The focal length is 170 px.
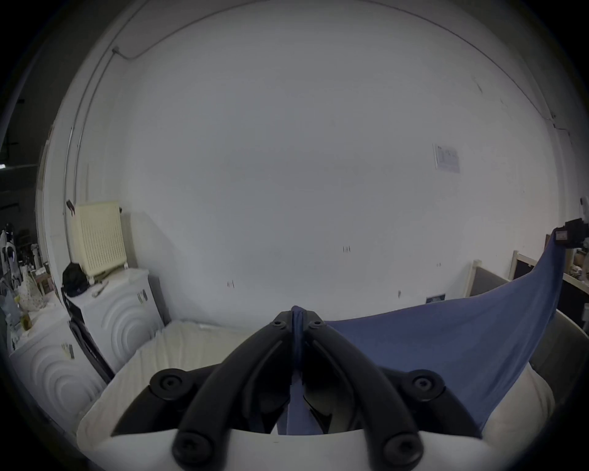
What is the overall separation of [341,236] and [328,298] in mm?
345

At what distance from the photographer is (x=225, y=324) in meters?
1.000

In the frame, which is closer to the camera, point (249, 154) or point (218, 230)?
point (249, 154)

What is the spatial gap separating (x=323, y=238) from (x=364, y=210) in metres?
0.247

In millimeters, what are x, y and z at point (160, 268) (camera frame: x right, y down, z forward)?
(-957, 233, 993)

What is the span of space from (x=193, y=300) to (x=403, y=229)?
1.353 m

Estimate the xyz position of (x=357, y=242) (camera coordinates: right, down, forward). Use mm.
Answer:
(316, 32, 842)

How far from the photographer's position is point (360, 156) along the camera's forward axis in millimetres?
767

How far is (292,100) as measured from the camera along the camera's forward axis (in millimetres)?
734

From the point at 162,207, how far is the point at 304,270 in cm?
96.9

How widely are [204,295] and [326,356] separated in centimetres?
113.6

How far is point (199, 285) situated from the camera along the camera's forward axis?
3.189ft

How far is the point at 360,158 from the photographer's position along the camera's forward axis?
76.7 cm

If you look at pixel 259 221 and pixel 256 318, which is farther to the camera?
pixel 256 318

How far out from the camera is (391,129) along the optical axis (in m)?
0.719

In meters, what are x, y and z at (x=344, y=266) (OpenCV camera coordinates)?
(0.256, 0.154, 0.868)

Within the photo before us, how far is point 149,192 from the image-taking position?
90.0 centimetres

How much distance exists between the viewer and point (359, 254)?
0.852m

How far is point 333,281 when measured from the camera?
2.909ft

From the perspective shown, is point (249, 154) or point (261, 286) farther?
point (261, 286)

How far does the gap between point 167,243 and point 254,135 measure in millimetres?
856
